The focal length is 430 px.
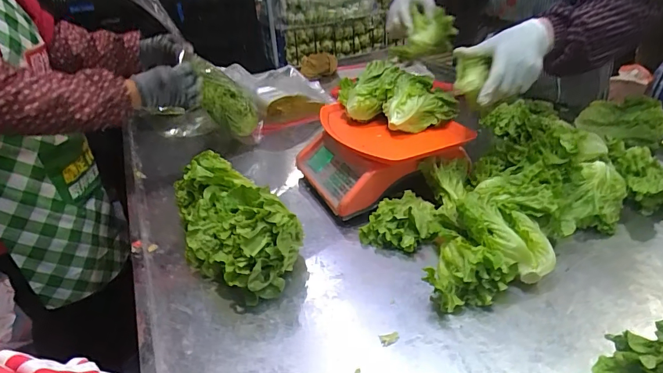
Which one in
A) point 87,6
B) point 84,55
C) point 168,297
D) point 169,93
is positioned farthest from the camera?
point 87,6

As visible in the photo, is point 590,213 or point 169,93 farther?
point 169,93

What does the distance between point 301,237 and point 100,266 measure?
2.249 feet

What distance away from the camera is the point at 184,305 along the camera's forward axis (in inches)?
25.46

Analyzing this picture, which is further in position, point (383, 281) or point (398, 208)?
point (398, 208)

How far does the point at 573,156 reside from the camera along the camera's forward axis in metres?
0.735

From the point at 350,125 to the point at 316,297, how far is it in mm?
407

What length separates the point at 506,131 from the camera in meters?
1.073

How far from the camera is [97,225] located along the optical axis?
1.089m

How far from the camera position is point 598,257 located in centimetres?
67.4

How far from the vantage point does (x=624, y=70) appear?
5.385ft

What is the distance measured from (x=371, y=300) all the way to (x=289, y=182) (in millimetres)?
376

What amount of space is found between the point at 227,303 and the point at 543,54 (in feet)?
2.120

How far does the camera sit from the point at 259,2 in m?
2.374

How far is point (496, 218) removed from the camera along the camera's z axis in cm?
65.5

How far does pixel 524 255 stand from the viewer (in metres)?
0.618

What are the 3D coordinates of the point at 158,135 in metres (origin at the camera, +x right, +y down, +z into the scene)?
(-0.520, -0.153, 1.287)

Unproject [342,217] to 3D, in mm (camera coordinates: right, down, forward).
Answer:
(21, 57, 794)

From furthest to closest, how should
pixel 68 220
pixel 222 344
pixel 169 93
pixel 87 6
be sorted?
pixel 87 6 → pixel 68 220 → pixel 169 93 → pixel 222 344

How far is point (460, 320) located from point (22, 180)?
3.017 ft

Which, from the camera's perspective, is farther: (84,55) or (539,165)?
(84,55)

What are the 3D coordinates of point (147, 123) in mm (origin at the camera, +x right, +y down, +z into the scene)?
(-597, -205, 1389)

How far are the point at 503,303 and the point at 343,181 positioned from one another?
1.185 ft
